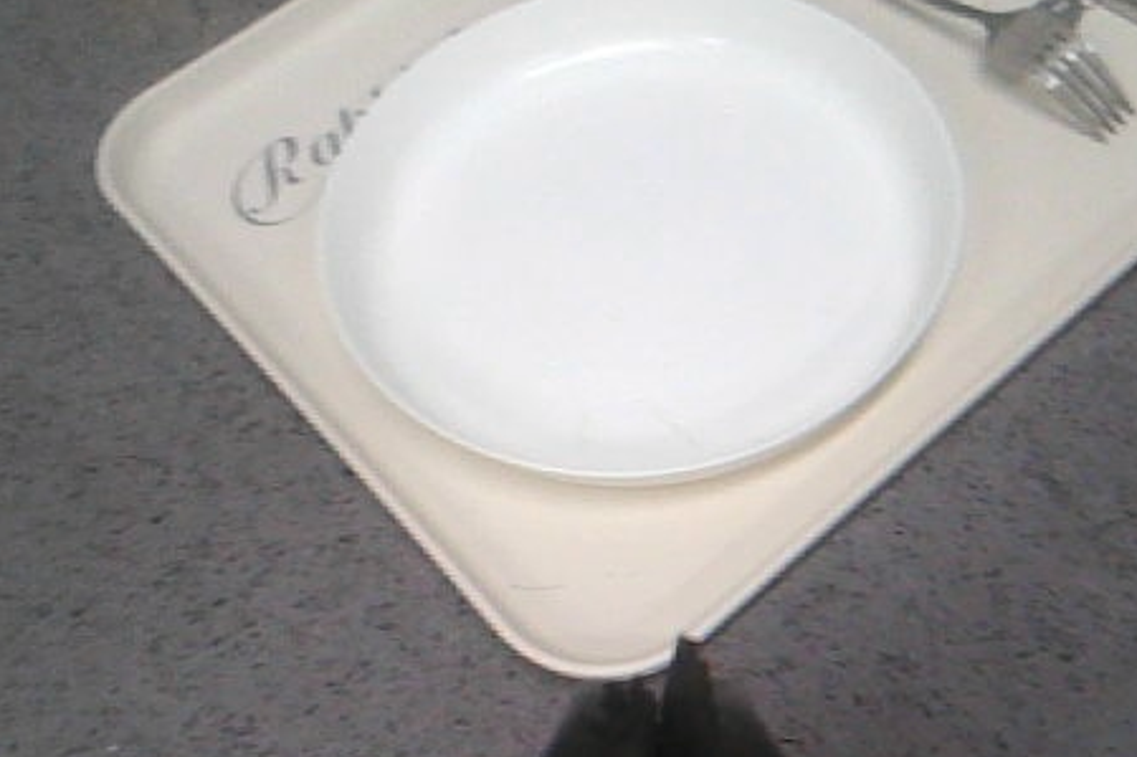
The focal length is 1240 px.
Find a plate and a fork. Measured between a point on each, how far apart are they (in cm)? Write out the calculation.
Plate: at (644, 226), depth ≈ 37.4 cm
Fork: at (1036, 49), depth ≈ 38.2 cm
Gap in the image plane ≈ 13.2 cm
Depth gap = 38.2 - 37.4 = 0.8 cm
Distance = √(gap in the image plane² + depth gap²) = √(13.2² + 0.8²) = 13.2 cm
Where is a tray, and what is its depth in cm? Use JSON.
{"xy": [588, 575], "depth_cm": 32.0}
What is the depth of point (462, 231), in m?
0.380
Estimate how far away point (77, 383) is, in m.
0.371
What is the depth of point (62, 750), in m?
0.313
